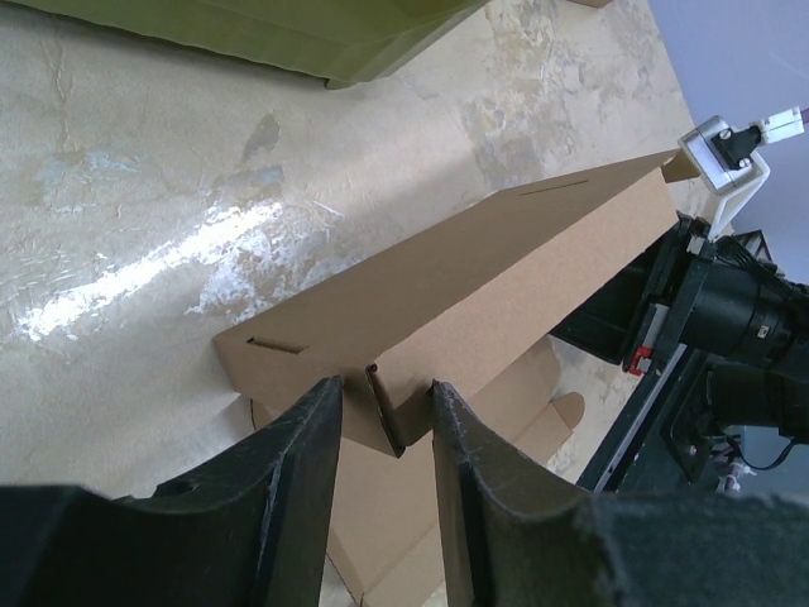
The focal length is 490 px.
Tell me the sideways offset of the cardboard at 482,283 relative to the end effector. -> Right by 3.3 centimetres.
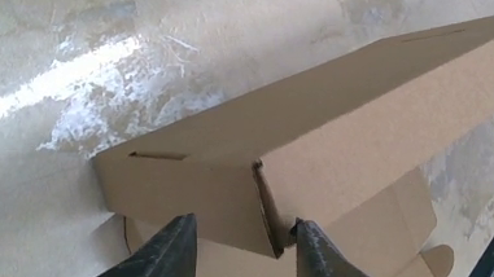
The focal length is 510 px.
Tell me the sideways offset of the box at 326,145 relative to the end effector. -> Right by 2.6 centimetres.
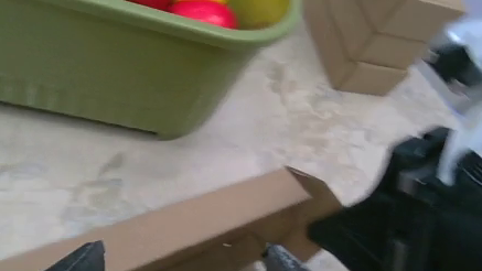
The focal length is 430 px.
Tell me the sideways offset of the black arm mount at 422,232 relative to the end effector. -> Right by 11.8 centimetres.
